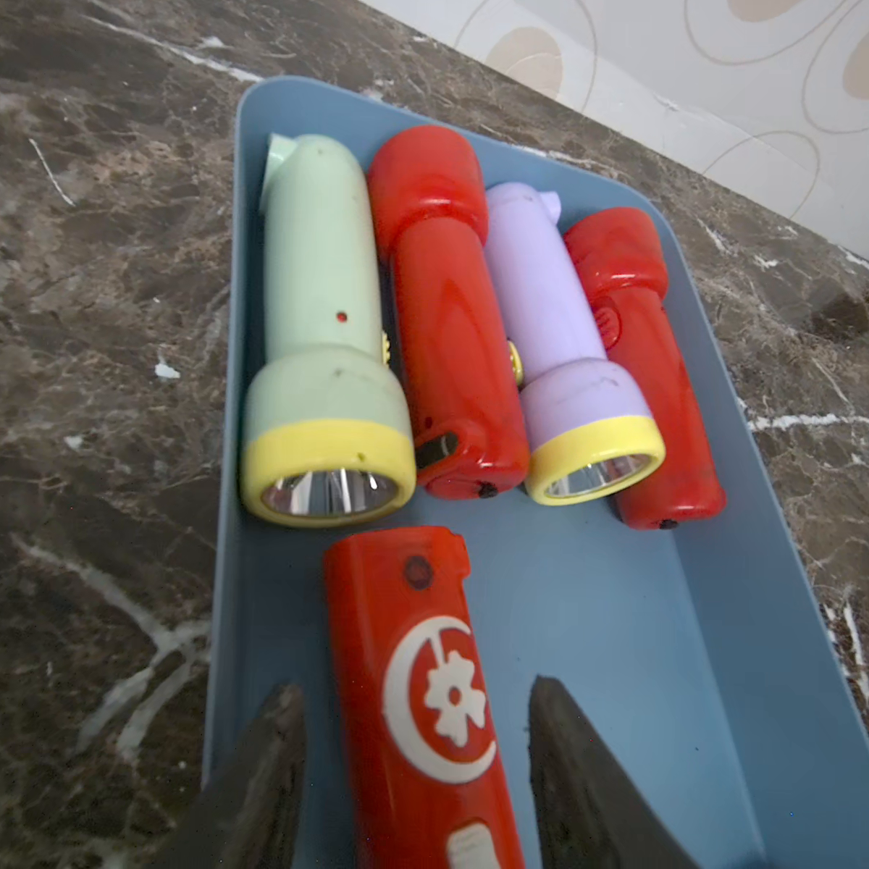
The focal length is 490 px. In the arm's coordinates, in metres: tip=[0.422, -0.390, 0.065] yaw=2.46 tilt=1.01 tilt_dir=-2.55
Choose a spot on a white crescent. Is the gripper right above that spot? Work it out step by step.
White crescent: pixel (402, 706)
Where the gripper would land: (393, 708)
Gap right in the image ≈ 0.002 m
Gap up in the image ≈ 0.000 m
Image right, in the arm's axes = (cos(yaw), sin(yaw)) = (cos(2.46), sin(2.46)) = (-0.777, 0.630)
Image up, in the arm's axes = (-sin(yaw), cos(yaw)) = (-0.630, -0.777)
Move = gap right · image right + gap up · image up = 0.002 · (-0.777, 0.630) + 0.000 · (-0.630, -0.777) = (-0.002, 0.001) m
New position = tip + move = (0.422, -0.390) + (-0.002, 0.001) = (0.420, -0.389) m
Length of the move = √((-0.002)² + 0.001²) = 0.002 m
Lined up (within 0.02 m)? 0.002 < 0.02, so yes
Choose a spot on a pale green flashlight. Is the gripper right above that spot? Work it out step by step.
Pale green flashlight: pixel (321, 338)
Where the gripper would land: (393, 708)
Gap right in the image ≈ -0.024 m
Gap up in the image ≈ 0.081 m
Image right, in the arm's axes = (cos(yaw), sin(yaw)) = (cos(2.46), sin(2.46)) = (-0.777, 0.630)
Image up, in the arm's axes = (-sin(yaw), cos(yaw)) = (-0.630, -0.777)
Move = gap right · image right + gap up · image up = -0.024 · (-0.777, 0.630) + 0.081 · (-0.630, -0.777) = (-0.032, -0.078) m
New position = tip + move = (0.422, -0.390) + (-0.032, -0.078) = (0.390, -0.468) m
Length of the move = √((-0.032)² + (-0.078)²) = 0.084 m
Lined up (within 0.02 m)? 0.084 ≥ 0.02, so no
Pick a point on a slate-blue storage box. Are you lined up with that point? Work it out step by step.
Slate-blue storage box: pixel (592, 639)
Where the gripper would land: (393, 708)
Gap right in the image ≈ 0.087 m
Gap up in the image ≈ 0.019 m
Image right, in the arm's axes = (cos(yaw), sin(yaw)) = (cos(2.46), sin(2.46)) = (-0.777, 0.630)
Image up, in the arm's axes = (-sin(yaw), cos(yaw)) = (-0.630, -0.777)
Move = gap right · image right + gap up · image up = 0.087 · (-0.777, 0.630) + 0.019 · (-0.630, -0.777) = (-0.080, 0.040) m
New position = tip + move = (0.422, -0.390) + (-0.080, 0.040) = (0.342, -0.350) m
Length of the move = √((-0.080)² + 0.040²) = 0.089 m
Lined up (within 0.02 m)? 0.089 ≥ 0.02, so no
